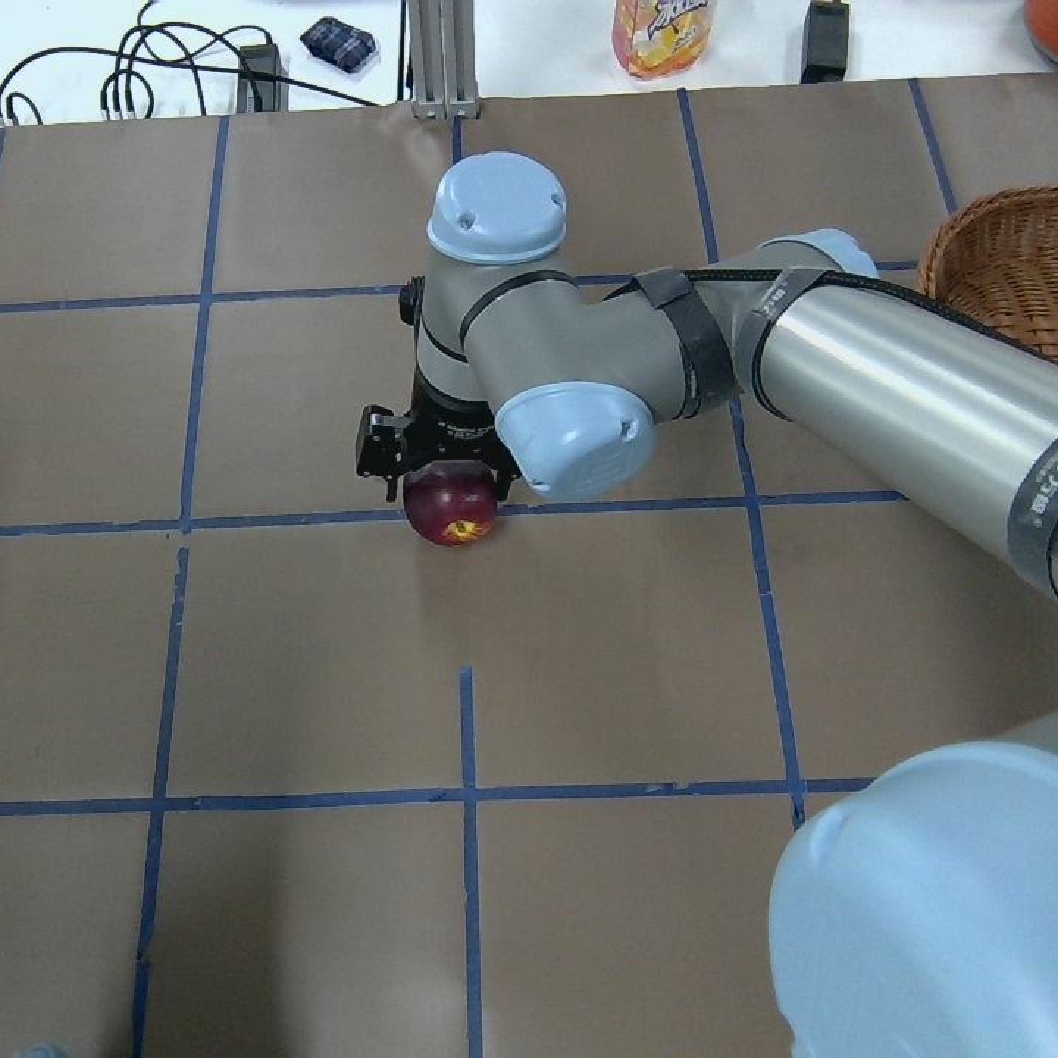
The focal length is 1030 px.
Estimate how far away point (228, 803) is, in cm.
79.4
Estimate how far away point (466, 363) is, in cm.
64.6
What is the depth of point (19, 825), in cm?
79.7
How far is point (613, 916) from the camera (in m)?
0.744
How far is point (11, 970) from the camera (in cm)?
74.9
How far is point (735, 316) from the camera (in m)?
0.544
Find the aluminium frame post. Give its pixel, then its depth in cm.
(441, 33), 97.7 cm
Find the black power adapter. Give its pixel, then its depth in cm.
(826, 28), 116.6 cm
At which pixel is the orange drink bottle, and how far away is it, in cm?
(650, 38), 114.9 cm
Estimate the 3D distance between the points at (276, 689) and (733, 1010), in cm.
41.0
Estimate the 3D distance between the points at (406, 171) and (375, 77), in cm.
23.8
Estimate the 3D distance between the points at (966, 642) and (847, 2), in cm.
81.2
